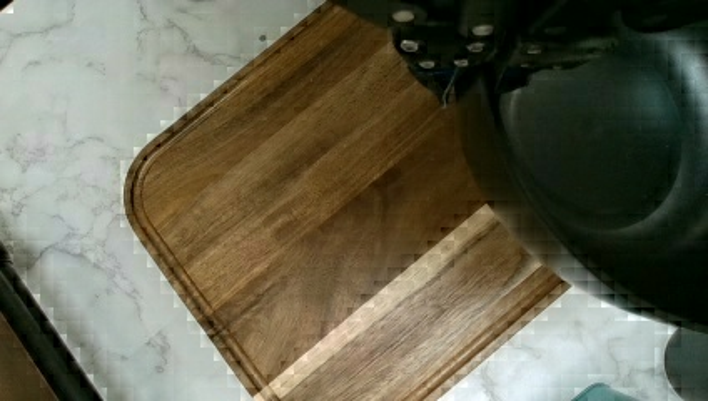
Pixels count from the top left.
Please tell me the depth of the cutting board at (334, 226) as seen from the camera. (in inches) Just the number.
16.7
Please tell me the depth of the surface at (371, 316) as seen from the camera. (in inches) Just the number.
16.1
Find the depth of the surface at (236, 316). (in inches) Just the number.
16.4
